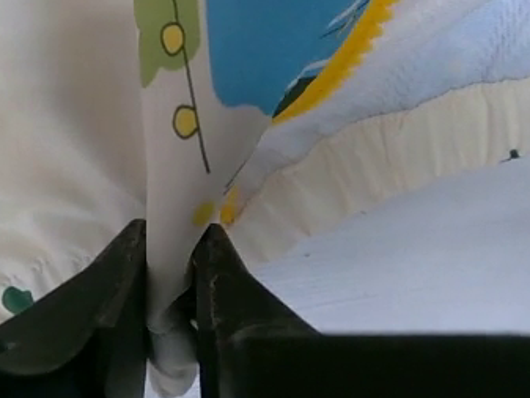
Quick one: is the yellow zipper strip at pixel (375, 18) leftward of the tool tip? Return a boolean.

False

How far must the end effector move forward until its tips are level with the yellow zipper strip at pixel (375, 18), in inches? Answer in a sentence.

The along-axis distance from the fingertips to the yellow zipper strip at pixel (375, 18) works out to 1.5 in.

